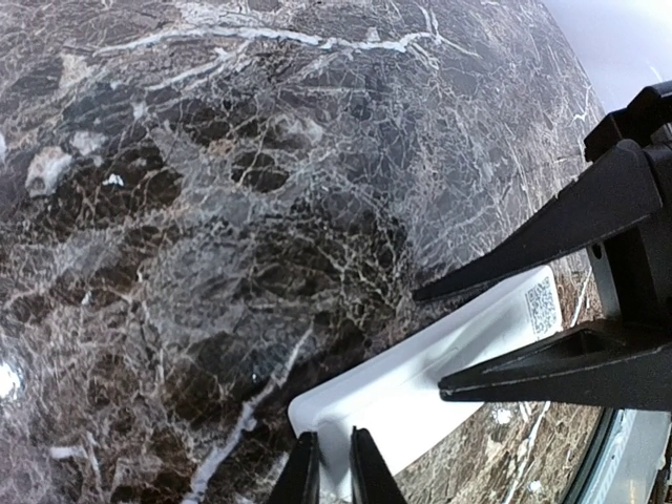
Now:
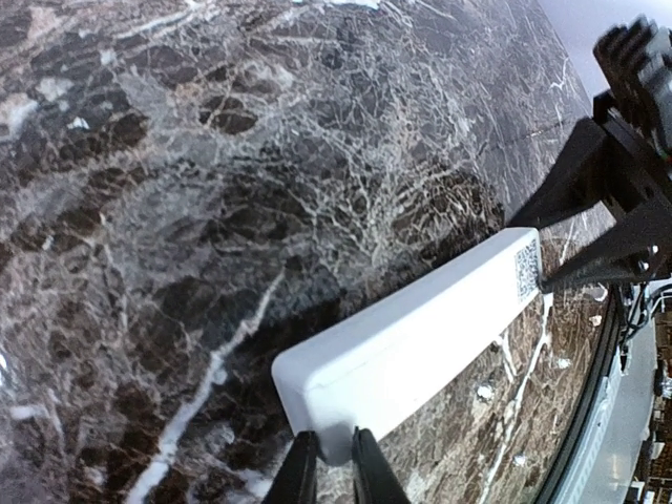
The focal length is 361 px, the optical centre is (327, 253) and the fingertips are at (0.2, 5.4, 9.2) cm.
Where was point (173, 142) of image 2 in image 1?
[207, 200]
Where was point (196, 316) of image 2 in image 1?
[229, 369]
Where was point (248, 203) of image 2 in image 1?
[279, 261]
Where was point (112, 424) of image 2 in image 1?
[148, 465]
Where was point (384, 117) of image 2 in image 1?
[411, 167]
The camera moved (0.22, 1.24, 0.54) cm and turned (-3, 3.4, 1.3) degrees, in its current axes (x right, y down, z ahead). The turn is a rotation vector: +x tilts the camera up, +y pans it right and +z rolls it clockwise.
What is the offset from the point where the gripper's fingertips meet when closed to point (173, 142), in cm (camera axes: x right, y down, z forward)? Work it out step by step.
Match in image 1: (207, 200)
Lens distortion: too large to triangulate
Depth ≈ 9.8 cm
Right of the camera ≈ -4.6 cm
Down from the camera ≈ -3.3 cm
From the fingertips = (right, down, depth) − fingertips = (-4.6, -3.3, 9.8) − (0.2, 5.4, 9.2) = (-4.8, -8.7, 0.6) cm
Between the fingers? no
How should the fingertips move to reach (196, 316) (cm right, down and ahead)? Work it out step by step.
Match in image 1: (229, 369)
Lens distortion: too large to triangulate
Depth ≈ 9.6 cm
Right of the camera ≈ -3.7 cm
Down from the camera ≈ 1.8 cm
From the fingertips = (right, down, depth) − fingertips = (-3.7, 1.8, 9.6) − (0.2, 5.4, 9.2) = (-3.9, -3.6, 0.4) cm
Between the fingers? no
